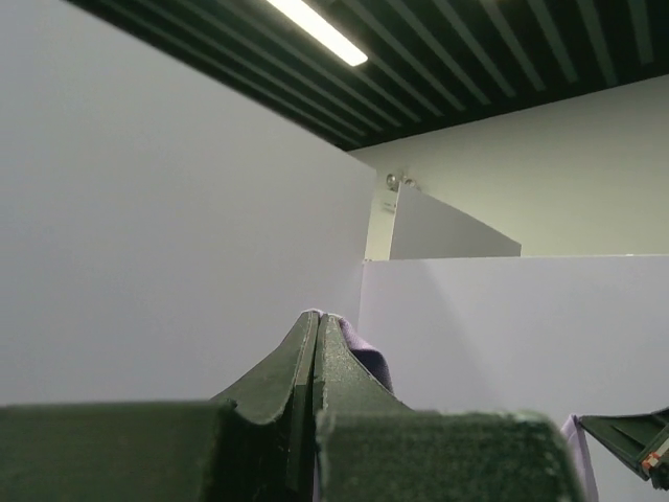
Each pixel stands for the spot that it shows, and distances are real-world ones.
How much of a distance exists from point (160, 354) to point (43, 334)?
0.173m

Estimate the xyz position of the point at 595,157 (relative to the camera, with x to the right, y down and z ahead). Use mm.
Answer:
(1862, -710, 2956)

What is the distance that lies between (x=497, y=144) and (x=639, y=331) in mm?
3023

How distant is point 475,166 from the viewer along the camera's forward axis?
138.95 inches

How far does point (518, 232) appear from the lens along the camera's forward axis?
3.187 meters

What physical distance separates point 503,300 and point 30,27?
915 millimetres

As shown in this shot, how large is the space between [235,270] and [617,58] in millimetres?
3182

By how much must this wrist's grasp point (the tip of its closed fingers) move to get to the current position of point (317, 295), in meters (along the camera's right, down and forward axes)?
(-0.048, 0.071, 0.798)

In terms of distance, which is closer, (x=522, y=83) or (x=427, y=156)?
(x=522, y=83)

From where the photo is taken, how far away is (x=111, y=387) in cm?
61.5

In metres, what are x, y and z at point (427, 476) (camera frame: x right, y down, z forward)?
(0.006, 0.017, 0.030)

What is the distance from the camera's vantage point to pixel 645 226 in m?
2.684

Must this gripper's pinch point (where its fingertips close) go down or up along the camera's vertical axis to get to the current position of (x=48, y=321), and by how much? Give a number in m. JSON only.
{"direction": "down", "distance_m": 0.067}

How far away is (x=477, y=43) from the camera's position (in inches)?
110.90

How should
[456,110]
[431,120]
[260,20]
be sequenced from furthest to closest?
[431,120] > [456,110] > [260,20]

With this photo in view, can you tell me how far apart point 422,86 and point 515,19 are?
3.059ft

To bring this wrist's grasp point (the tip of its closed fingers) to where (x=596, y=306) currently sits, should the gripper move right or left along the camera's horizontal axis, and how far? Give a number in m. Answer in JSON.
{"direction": "right", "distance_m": 0.494}

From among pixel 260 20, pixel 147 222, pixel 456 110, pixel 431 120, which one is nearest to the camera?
pixel 147 222

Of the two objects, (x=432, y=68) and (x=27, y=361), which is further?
(x=432, y=68)

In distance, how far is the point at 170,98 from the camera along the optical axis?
653 mm

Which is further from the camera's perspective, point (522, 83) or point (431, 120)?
point (431, 120)

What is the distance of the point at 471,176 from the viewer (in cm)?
352.5

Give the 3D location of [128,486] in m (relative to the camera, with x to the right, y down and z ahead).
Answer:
(-0.016, 0.017, 0.030)

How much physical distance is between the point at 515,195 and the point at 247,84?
2425 mm

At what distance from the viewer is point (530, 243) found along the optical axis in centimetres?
311.6

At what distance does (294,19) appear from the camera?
2687 mm

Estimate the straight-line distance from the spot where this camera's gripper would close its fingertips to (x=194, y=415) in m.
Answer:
0.115
